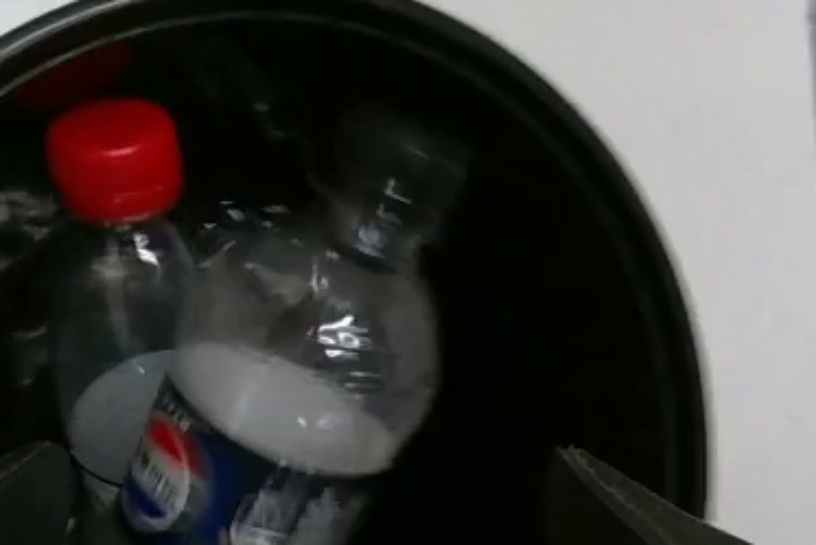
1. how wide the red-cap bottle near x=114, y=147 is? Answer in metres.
Around 0.032 m
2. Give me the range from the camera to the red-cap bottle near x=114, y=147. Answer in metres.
Around 0.205 m
